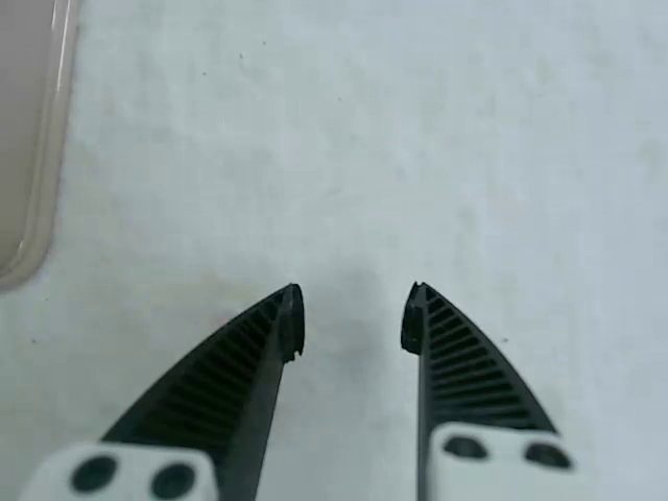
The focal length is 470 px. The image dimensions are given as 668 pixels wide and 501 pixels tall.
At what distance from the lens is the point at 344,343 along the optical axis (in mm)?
211

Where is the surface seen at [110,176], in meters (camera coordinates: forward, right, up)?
(0.205, -0.102, 0.032)

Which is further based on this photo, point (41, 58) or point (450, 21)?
point (450, 21)

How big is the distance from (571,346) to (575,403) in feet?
0.087

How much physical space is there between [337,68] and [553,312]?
15.3 centimetres

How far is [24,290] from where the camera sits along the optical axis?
185mm

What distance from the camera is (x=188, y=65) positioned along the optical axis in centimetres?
21.1

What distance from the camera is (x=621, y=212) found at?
232 mm

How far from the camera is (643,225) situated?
23.3cm

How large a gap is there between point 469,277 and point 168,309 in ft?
0.445

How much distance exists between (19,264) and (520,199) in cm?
21.8

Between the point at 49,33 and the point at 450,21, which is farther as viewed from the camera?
the point at 450,21

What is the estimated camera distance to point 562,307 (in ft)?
0.736

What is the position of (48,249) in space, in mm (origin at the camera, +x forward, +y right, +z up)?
(197, -124, 0)

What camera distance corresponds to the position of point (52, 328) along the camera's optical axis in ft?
0.643

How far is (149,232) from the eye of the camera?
0.673ft

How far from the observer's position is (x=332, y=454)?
0.676 feet

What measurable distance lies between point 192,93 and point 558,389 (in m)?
0.216

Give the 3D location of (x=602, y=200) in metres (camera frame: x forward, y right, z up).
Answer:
(0.231, 0.125, 0.024)

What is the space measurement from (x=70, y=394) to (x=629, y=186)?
0.272m
